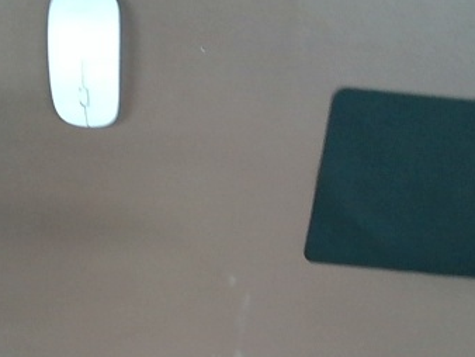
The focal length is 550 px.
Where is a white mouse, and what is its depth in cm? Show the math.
Location: (83, 17)
Edges: (48, 55), (118, 55)
Size in pixels = 118 − 48 = 70 px
Physical size ≈ 5.9 cm
Distance from the camera = focal length × physical size / size in pixels = 550 × 5.9 / 70 = 46.4 cm
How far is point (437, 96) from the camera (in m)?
0.456
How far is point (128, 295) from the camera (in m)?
0.546
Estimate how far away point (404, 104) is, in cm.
46.0
